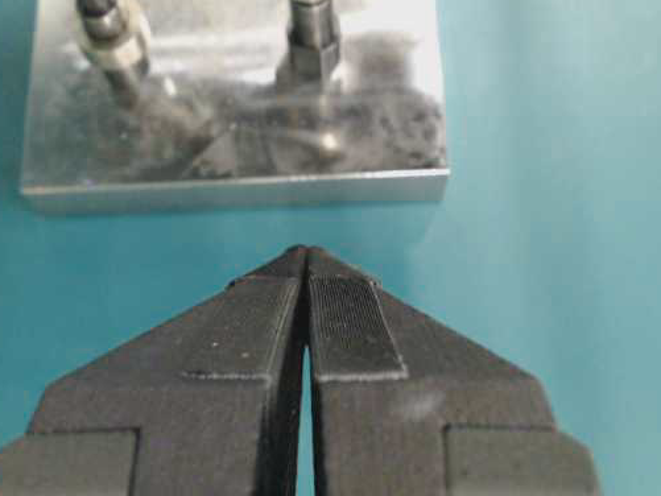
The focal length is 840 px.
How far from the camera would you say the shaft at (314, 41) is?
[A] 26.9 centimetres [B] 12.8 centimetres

A

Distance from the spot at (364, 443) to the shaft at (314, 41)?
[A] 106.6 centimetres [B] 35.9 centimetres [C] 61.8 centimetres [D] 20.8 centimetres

D

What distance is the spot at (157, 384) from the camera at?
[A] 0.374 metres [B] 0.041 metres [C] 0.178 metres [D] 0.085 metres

D

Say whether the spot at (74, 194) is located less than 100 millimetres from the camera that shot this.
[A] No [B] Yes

A

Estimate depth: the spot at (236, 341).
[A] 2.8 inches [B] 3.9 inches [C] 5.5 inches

B

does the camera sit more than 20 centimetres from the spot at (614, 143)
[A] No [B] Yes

B

